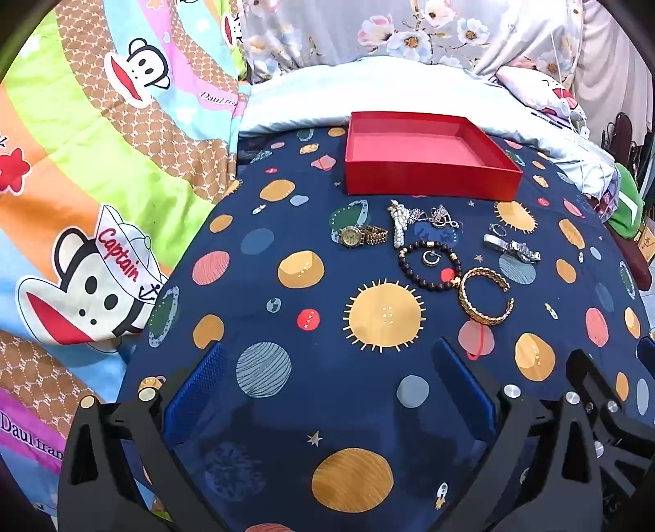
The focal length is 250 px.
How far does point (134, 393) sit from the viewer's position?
16.9cm

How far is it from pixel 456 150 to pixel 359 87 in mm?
449

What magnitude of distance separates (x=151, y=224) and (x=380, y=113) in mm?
451

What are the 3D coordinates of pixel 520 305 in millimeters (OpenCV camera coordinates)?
(185, 38, 188)

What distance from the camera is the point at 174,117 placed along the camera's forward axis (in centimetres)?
40.9

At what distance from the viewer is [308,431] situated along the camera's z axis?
15.0 cm

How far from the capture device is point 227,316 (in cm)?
22.0

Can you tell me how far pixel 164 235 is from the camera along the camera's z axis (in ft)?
1.069

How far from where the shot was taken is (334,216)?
0.293m

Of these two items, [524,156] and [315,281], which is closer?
[315,281]

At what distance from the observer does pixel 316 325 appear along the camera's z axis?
0.677ft

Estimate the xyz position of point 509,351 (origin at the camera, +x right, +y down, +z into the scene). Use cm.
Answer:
(15.4, 7.3, 16.4)

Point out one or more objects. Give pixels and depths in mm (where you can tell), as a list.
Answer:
- small silver ring [498,230]
- pale blue pillow [369,94]: 564 mm
- small silver hoop earring [430,258]
- metal link band [360,236]
- silver link wristwatch [512,248]: 221 mm
- open gold braided cuff bangle [485,297]

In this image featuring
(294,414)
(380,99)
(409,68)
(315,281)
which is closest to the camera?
(294,414)

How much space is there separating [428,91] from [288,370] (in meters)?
0.844

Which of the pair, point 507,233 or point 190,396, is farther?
point 507,233

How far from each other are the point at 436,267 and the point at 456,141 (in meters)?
0.343

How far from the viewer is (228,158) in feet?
1.493
